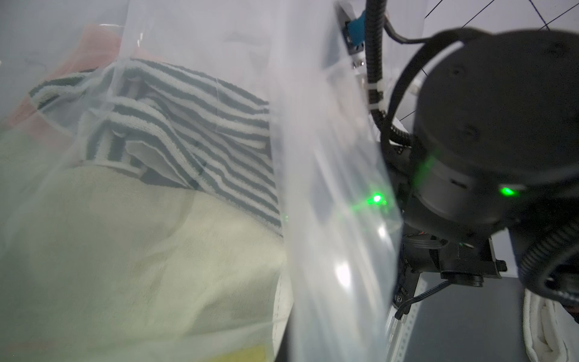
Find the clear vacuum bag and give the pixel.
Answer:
(329, 156)

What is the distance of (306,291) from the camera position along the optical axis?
0.237m

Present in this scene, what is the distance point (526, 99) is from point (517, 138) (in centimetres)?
1.4

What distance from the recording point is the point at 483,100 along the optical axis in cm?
7.7

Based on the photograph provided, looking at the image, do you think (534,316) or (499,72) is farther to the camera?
(534,316)

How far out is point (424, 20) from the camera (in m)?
0.411

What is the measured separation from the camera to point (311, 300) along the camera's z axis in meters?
0.083

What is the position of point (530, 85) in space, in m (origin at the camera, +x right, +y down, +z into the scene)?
(0.083, -0.032, 0.072)

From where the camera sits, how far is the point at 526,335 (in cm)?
46.9

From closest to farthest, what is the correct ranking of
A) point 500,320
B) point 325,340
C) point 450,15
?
point 325,340
point 450,15
point 500,320

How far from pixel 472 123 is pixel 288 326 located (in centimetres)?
25.1

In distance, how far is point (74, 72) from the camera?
224 mm

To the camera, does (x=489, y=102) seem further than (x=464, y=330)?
No

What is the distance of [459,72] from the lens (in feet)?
0.273

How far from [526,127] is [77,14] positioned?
426 mm

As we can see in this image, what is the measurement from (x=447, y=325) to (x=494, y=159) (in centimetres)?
48.3

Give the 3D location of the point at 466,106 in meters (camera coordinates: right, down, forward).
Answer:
(0.066, -0.027, 0.079)

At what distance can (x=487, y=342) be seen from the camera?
1.404 feet
